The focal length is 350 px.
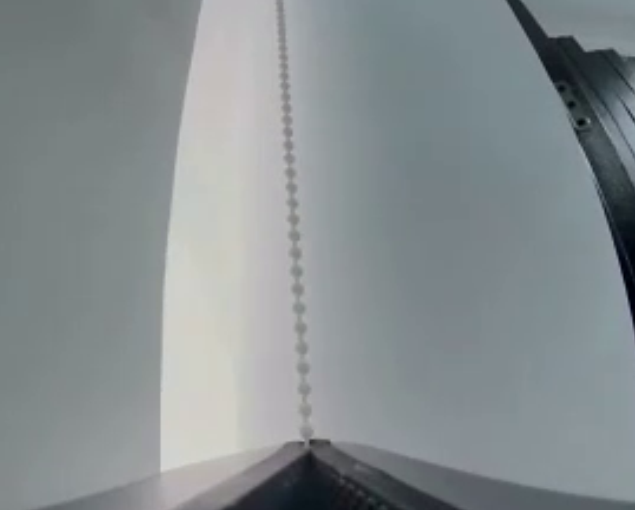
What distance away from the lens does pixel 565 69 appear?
250 mm

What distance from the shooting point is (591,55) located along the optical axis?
39.1cm

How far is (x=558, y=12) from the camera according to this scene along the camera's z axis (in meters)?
1.308

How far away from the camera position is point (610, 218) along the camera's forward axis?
20.3cm
